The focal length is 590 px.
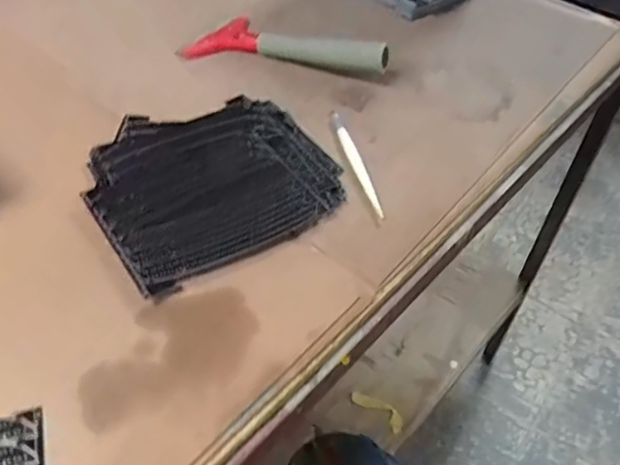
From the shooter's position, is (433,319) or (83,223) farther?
(433,319)

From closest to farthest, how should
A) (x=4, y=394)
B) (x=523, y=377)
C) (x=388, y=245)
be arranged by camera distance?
1. (x=4, y=394)
2. (x=388, y=245)
3. (x=523, y=377)

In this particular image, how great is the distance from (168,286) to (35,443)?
0.13 metres

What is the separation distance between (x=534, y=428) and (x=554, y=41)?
28.88 inches

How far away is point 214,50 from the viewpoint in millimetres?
636

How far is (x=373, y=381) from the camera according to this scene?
36.26 inches

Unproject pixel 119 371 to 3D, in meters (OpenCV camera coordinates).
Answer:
(-0.120, 0.087, 0.369)

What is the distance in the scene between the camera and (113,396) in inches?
14.05

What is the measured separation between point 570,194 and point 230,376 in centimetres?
64.3

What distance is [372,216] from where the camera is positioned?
0.47 m

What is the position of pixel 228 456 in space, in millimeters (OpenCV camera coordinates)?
(-48, 133, 348)

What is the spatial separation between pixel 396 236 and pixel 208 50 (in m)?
0.32

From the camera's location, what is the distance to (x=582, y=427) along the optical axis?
1116 millimetres

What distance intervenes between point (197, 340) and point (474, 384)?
0.91 metres

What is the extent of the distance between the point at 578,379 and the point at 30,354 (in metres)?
1.09

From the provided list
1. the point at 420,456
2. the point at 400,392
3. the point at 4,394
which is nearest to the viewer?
the point at 4,394

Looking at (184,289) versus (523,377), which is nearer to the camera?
(184,289)

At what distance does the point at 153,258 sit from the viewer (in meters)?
0.42

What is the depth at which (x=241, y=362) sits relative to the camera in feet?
1.25

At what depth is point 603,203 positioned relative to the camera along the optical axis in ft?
4.38

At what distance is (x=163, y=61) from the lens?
0.63 meters

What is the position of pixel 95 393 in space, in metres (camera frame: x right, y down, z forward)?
(-0.130, 0.098, 0.357)

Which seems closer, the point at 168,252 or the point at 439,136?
the point at 168,252
